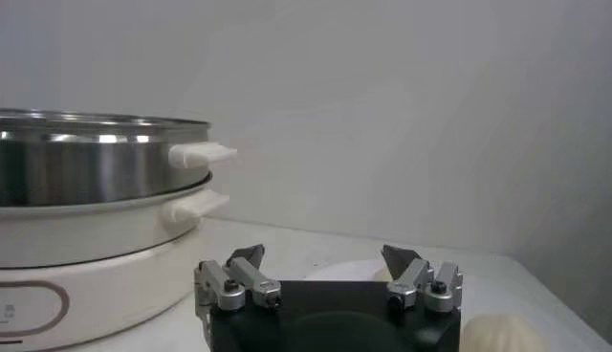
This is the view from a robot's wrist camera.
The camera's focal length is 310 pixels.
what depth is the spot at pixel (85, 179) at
Approx. 27.3 cm.
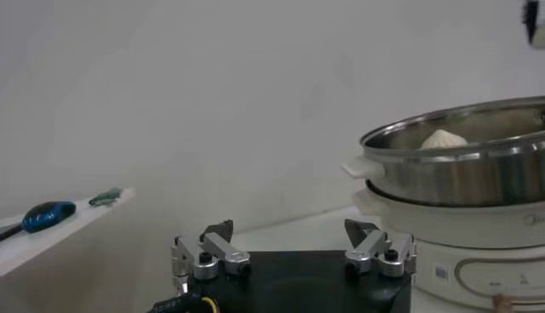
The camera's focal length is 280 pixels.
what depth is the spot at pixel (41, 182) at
Approx. 68.1 cm.
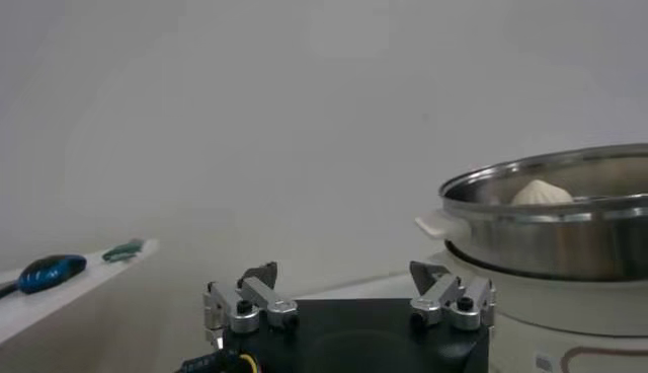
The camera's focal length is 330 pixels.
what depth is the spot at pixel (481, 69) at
Approx. 66.6 cm.
